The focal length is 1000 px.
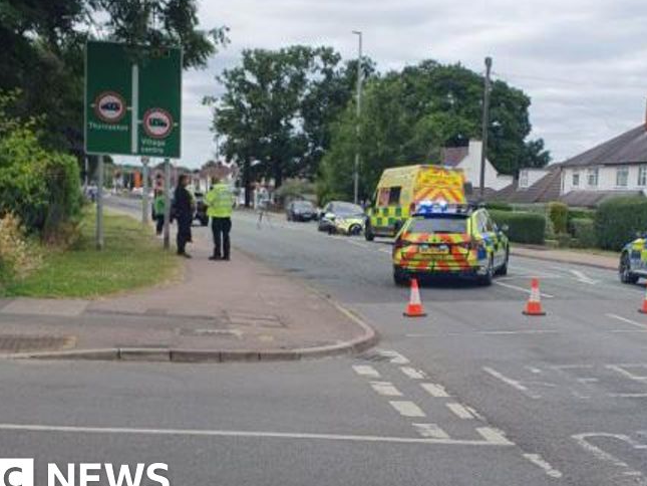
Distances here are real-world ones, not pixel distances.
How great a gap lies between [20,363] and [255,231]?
32.8 metres

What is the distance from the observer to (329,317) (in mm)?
13629

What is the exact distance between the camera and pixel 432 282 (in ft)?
67.0

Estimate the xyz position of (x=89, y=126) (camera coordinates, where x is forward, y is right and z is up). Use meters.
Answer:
(21.95, -5.03, 2.52)

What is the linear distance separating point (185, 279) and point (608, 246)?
73.6ft

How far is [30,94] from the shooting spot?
24665 mm

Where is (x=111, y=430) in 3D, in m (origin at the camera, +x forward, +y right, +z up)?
(6.94, -1.45, -1.28)

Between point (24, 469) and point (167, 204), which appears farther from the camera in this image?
point (167, 204)

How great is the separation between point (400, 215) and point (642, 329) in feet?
72.3

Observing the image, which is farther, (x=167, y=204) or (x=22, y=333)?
(x=167, y=204)

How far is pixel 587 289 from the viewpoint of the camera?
769 inches

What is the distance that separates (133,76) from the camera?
22.2m

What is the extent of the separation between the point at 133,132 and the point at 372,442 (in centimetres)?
1657

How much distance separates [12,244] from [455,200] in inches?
823

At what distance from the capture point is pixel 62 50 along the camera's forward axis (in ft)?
79.4

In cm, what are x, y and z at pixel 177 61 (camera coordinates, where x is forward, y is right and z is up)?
(2245, -324, 402)

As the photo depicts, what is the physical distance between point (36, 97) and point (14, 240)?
8.80 meters

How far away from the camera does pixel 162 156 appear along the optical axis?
74.3ft

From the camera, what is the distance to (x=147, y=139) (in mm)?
22503

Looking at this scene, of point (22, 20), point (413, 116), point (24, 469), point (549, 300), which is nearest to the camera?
point (24, 469)

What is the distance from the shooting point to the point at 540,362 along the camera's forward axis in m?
10.6

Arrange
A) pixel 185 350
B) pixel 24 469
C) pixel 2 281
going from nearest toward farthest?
pixel 24 469 < pixel 185 350 < pixel 2 281

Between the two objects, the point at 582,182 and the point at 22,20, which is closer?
the point at 22,20
